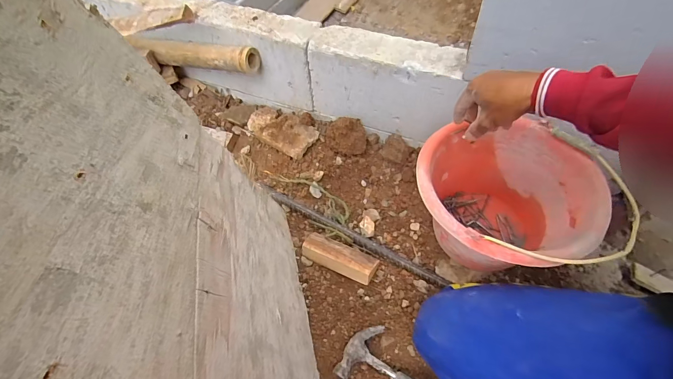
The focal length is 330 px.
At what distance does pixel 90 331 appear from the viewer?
231mm

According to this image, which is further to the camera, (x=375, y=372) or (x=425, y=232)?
(x=425, y=232)

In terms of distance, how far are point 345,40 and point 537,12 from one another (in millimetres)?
365

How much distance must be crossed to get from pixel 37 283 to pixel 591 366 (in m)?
0.548

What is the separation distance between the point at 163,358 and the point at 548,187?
0.681m

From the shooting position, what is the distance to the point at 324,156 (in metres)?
0.858

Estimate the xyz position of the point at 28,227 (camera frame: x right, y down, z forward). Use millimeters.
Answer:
(-201, 25, 219)

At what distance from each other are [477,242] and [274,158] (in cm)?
54.4

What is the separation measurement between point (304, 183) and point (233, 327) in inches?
18.33

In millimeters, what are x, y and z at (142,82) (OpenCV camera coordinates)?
(-229, -126, 394)

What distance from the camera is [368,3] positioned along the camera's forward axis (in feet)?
5.125

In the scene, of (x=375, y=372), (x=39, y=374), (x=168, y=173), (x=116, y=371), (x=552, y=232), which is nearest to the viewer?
(x=39, y=374)

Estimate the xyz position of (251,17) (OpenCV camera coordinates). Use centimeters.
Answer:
(-20.1, -40.4, 78.7)

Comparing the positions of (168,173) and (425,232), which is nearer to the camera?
(168,173)

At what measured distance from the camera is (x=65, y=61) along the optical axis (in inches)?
11.74

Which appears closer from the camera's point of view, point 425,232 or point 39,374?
point 39,374

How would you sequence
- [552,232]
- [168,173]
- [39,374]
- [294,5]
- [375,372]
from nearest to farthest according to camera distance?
[39,374] → [168,173] → [375,372] → [552,232] → [294,5]

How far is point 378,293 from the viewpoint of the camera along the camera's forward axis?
0.653m

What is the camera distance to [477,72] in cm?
61.6

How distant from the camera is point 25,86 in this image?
25.3cm

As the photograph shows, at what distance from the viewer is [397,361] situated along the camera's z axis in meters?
0.591

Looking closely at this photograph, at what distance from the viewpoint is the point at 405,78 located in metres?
0.703

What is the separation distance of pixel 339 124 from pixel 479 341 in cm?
52.5
